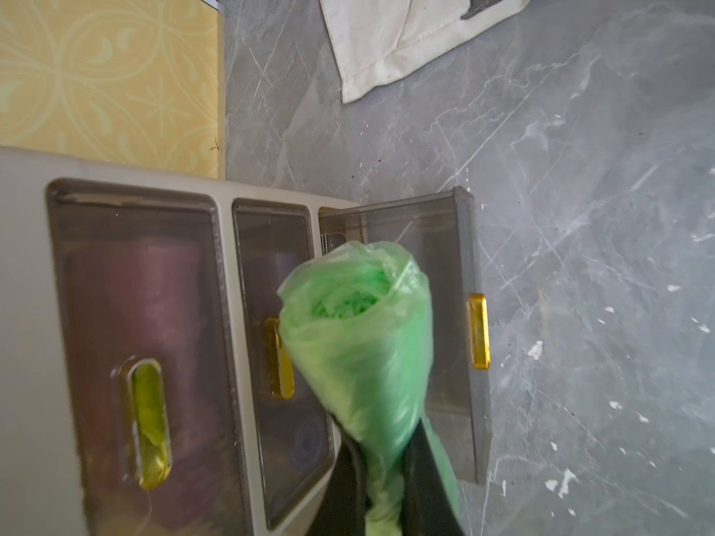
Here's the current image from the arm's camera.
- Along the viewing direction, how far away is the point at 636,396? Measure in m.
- 0.199 m
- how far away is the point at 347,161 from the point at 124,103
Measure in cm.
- 27.8 cm
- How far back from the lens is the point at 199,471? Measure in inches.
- 5.9 in
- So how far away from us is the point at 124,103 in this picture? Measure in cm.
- 36.4 cm
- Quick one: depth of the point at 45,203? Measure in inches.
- 4.8 in
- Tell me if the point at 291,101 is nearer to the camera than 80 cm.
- yep
